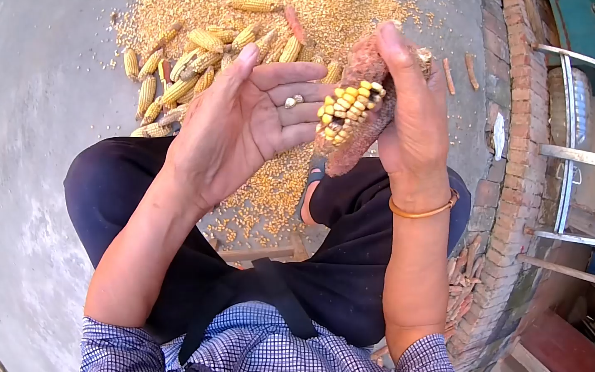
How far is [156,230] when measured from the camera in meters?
0.187

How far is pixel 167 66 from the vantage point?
57.9cm

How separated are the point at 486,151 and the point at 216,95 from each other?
41.37 inches

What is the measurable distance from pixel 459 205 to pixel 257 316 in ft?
0.982

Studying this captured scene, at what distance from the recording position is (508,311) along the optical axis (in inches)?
36.12

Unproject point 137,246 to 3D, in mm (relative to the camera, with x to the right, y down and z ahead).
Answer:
(-136, 48, 183)

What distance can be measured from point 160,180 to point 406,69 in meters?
0.190

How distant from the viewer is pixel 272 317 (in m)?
0.315

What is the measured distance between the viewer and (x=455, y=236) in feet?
0.924

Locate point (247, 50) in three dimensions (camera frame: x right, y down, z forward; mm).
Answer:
(-35, -97, 162)

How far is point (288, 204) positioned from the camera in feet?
2.455

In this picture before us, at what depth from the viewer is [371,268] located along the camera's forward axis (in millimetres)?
335

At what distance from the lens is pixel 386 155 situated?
214 millimetres

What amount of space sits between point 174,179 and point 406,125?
16.9cm

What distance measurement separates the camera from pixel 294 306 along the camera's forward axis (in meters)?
0.333

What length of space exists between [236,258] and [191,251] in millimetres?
300

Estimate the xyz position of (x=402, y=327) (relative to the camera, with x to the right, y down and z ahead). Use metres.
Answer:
(0.135, 0.178, 0.271)

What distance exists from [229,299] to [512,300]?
140.6 cm
